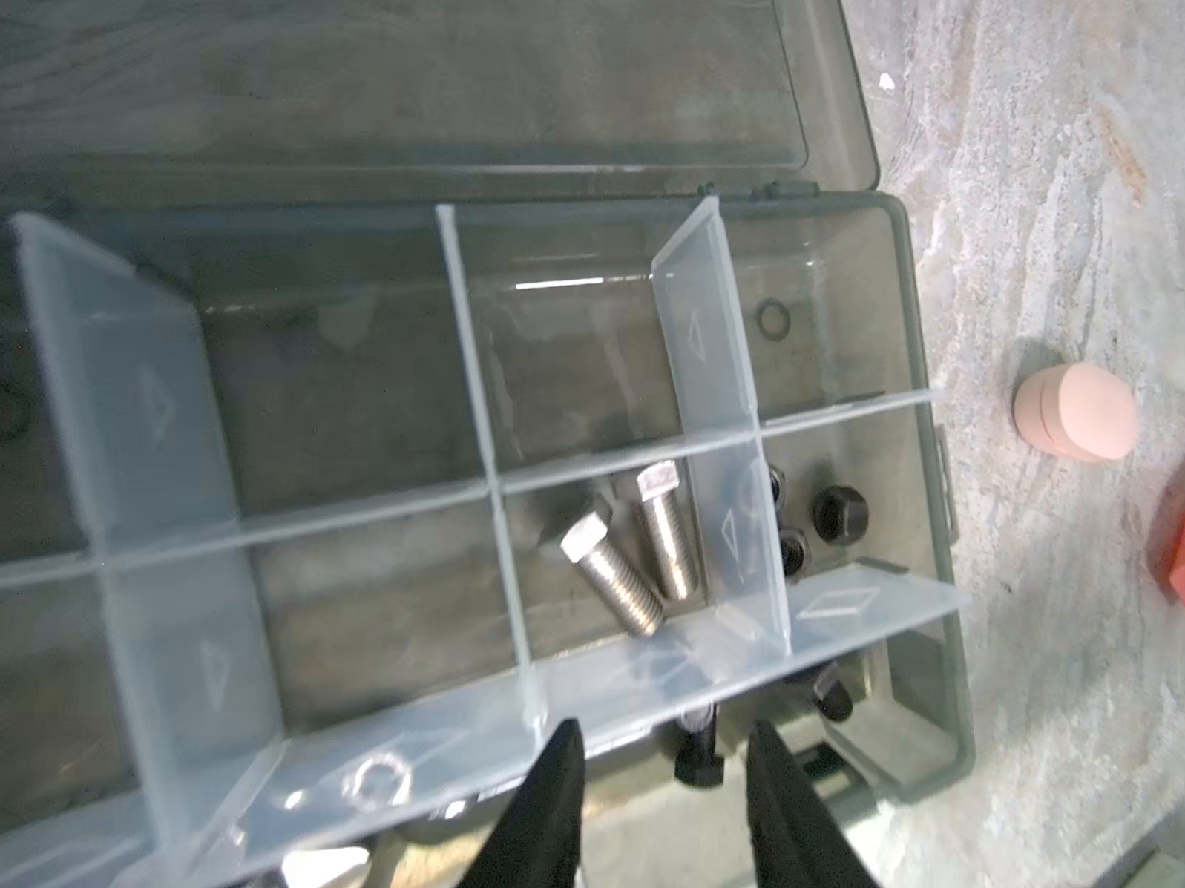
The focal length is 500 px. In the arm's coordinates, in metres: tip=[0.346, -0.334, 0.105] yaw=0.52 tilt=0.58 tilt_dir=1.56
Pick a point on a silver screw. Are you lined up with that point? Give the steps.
Silver screw: pixel (593, 554)
Going straight down, the gripper lands at: (579, 614)
Offset right in the picture ≈ 0.002 m
Offset up in the picture ≈ 0.023 m
Picture right, in the arm's axes = (cos(yaw), sin(yaw)) = (cos(0.52), sin(0.52)) = (0.868, 0.497)
Picture up, in the arm's axes = (-sin(yaw), cos(yaw)) = (-0.497, 0.868)
Move = offset right × picture right + offset up × picture up = 0.002 × (0.868, 0.497) + 0.023 × (-0.497, 0.868) = (-0.010, 0.021) m
Goal = tip + move = (0.346, -0.334) + (-0.010, 0.021) = (0.336, -0.313) m
Distance to move = √((-0.010)² + 0.021²) = 0.023 m
Lined up (within 0.02 m)? 0.023 ≥ 0.02, so no
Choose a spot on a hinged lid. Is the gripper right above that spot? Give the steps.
Hinged lid: pixel (163, 103)
Going straight down, the gripper lands at: (579, 614)
Offset right in the picture ≈ -0.119 m
Offset up in the picture ≈ 0.149 m
Picture right, in the arm's axes = (cos(yaw), sin(yaw)) = (cos(0.52), sin(0.52)) = (0.868, 0.497)
Picture up, in the arm's axes = (-sin(yaw), cos(yaw)) = (-0.497, 0.868)
Move = offset right × picture right + offset up × picture up = -0.119 × (0.868, 0.497) + 0.149 × (-0.497, 0.868) = (-0.177, 0.070) m
Goal = tip + move = (0.346, -0.334) + (-0.177, 0.070) = (0.169, -0.264) m
Distance to move = √((-0.177)² + 0.070²) = 0.190 m
Lined up (within 0.02 m)? 0.190 ≥ 0.02, so no
